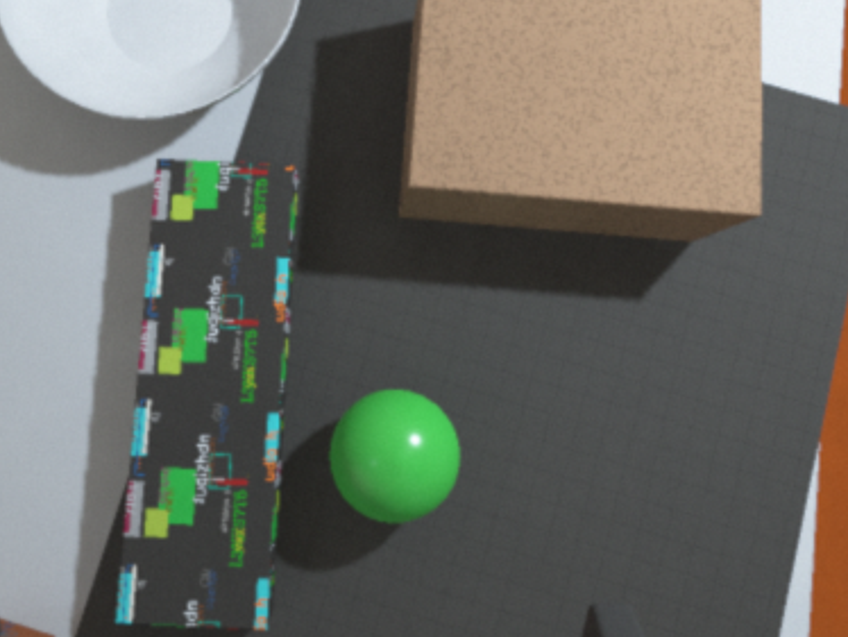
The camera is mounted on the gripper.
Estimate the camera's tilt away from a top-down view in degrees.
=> 7
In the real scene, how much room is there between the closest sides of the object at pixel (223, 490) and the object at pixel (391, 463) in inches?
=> 1.1
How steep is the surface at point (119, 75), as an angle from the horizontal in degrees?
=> 34
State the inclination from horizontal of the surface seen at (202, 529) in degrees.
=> 0
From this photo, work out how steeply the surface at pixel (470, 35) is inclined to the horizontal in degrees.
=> 0
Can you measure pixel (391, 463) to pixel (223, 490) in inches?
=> 3.6
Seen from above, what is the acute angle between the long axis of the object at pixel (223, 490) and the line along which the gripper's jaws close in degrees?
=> 89
